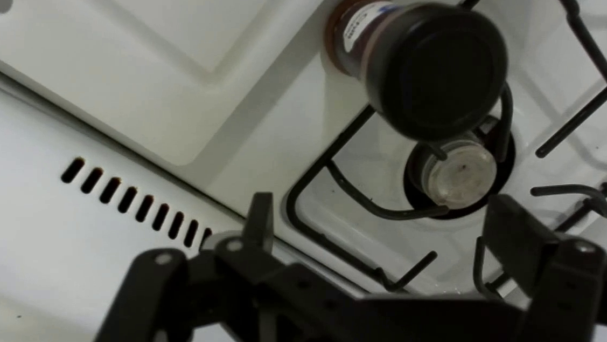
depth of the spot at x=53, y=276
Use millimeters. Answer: 189 millimeters.
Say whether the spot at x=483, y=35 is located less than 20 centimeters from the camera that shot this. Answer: Yes.
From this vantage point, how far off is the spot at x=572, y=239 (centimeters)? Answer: 12.2 centimeters.
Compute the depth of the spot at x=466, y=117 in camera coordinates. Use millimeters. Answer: 152 millimeters.
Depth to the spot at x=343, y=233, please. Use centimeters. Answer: 33.3 centimeters.
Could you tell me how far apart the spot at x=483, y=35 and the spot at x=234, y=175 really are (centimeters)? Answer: 18.6 centimeters.
